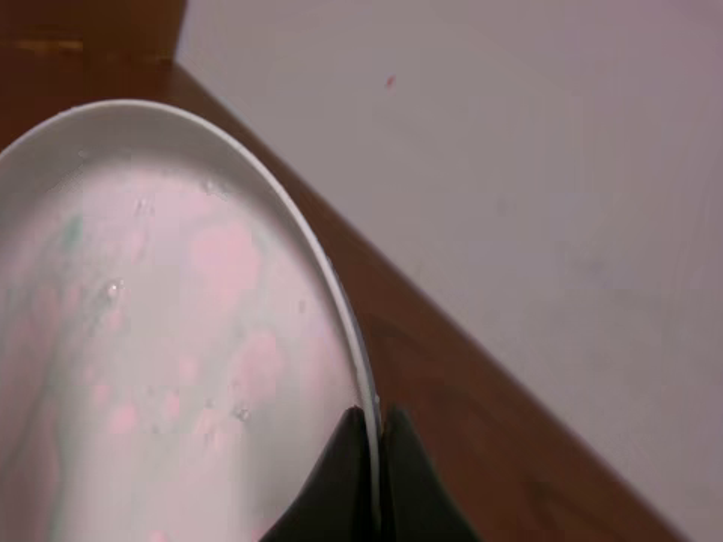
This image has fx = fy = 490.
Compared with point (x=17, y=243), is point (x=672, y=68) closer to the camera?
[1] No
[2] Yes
1
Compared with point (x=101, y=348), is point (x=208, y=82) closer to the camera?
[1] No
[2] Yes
1
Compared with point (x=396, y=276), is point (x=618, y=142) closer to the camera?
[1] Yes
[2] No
1
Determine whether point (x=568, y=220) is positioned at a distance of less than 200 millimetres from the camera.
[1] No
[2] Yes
1
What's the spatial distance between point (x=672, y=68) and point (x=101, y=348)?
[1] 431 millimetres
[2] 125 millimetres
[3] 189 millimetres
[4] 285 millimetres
1
